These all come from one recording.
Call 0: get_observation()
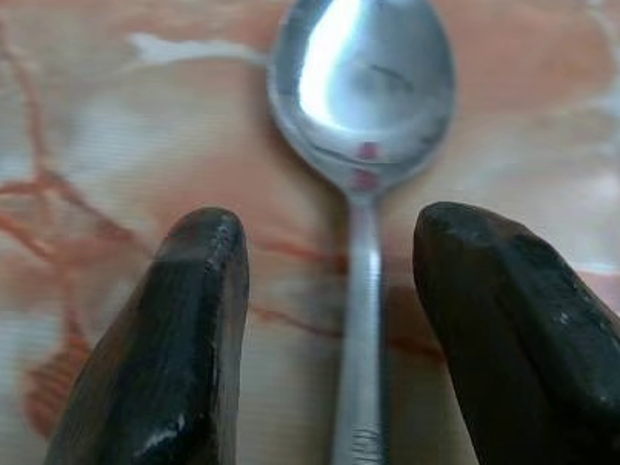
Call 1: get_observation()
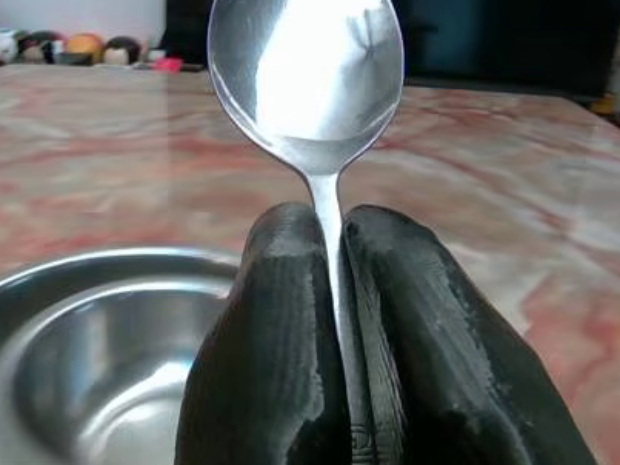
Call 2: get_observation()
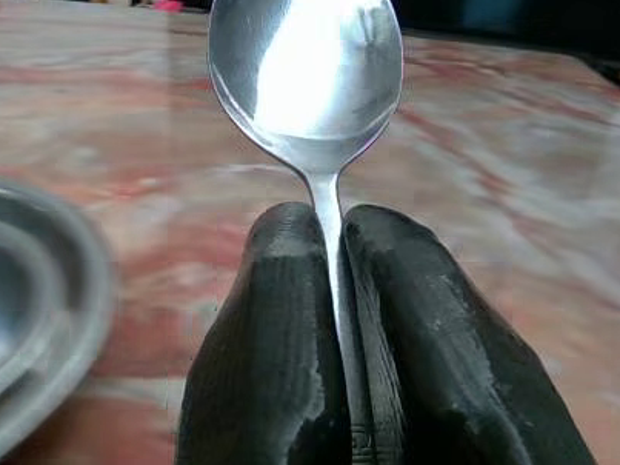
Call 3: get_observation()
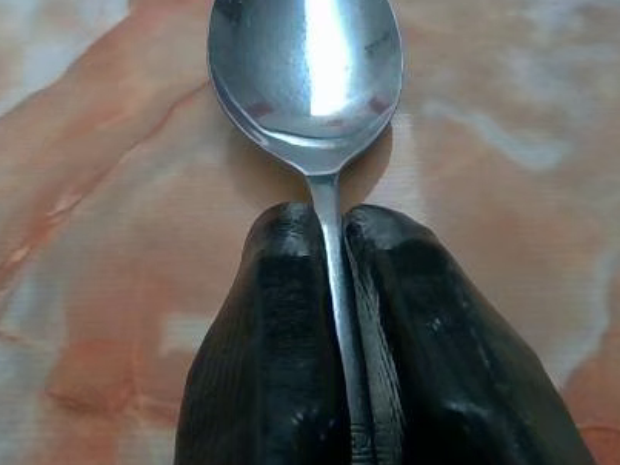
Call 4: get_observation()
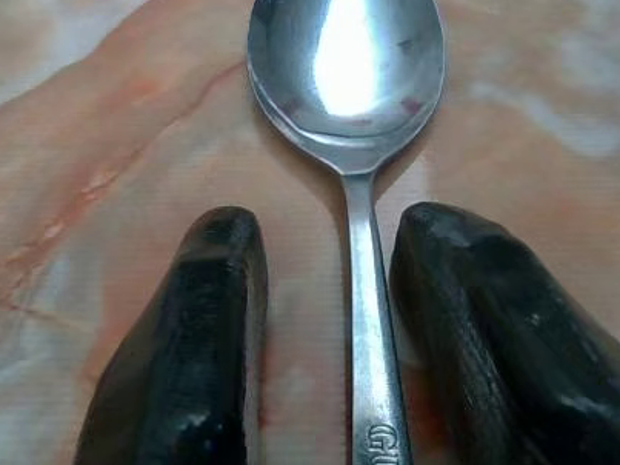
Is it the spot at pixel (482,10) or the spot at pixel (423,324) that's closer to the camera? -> spot at pixel (423,324)
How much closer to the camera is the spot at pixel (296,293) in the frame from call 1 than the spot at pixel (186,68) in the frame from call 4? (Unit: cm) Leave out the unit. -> 6.7
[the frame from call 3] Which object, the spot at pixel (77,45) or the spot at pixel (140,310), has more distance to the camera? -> spot at pixel (77,45)
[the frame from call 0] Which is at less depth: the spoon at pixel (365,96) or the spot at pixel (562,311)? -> spot at pixel (562,311)
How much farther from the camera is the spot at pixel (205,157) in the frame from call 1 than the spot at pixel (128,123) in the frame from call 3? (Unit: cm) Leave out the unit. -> 44.0
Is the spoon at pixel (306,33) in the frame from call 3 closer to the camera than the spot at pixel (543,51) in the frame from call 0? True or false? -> true
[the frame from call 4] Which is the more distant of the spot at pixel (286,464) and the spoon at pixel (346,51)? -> spoon at pixel (346,51)
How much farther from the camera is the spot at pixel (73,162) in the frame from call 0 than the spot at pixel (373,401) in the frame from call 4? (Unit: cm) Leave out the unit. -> 3.0
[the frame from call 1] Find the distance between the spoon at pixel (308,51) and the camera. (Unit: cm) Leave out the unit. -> 12.1
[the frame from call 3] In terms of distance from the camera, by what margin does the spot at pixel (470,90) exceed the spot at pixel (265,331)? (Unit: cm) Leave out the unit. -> 6.9
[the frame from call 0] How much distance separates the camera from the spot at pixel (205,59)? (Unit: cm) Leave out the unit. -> 14.3
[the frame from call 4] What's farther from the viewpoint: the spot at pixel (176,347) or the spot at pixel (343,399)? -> spot at pixel (343,399)
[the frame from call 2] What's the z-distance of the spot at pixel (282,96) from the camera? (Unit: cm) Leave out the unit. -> 12.2
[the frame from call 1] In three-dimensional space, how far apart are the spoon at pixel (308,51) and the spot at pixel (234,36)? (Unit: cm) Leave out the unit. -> 1.5
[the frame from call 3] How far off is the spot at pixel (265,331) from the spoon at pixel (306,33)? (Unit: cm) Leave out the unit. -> 8.0
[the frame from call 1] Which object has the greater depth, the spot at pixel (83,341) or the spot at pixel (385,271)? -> spot at pixel (83,341)
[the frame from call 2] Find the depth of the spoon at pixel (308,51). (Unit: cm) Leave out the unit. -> 12.3
